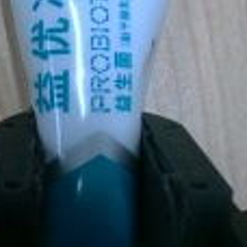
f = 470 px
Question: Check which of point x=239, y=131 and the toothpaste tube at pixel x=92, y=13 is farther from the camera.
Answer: point x=239, y=131

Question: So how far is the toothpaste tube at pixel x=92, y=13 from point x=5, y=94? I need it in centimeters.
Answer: 4.2cm

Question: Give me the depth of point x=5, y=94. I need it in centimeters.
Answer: 11.2cm

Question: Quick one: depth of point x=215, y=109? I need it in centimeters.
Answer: 12.0cm

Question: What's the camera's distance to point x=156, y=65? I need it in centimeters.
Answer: 11.7cm

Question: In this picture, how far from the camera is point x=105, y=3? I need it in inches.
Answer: 3.1in

